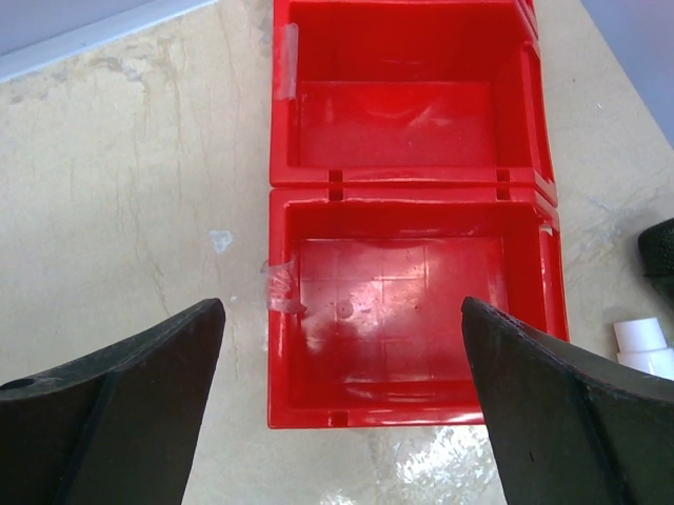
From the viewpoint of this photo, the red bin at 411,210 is two hundred twenty-eight millimetres away.
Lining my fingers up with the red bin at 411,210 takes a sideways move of thirty-seven millimetres to the right.
